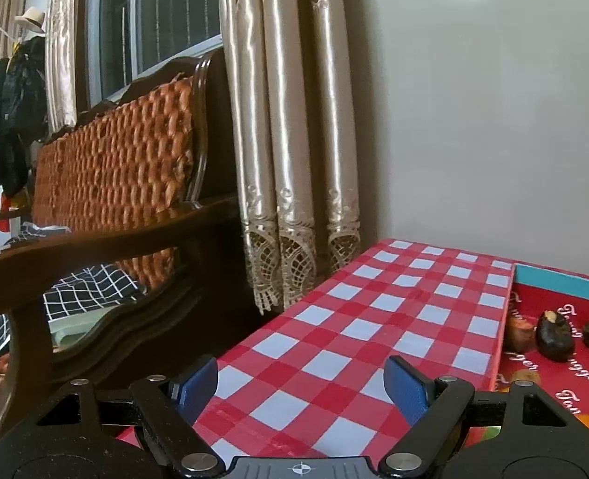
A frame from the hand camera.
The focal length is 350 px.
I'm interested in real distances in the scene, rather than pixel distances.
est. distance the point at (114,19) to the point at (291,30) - 59.7 inches
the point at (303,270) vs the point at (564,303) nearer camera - the point at (564,303)
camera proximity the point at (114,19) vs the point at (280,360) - the point at (280,360)
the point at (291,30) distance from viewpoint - 19.4 inches
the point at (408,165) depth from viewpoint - 23.2 inches
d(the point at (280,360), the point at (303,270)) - 11.9 inches
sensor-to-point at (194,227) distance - 24.2 inches
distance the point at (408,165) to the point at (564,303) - 14.6 inches
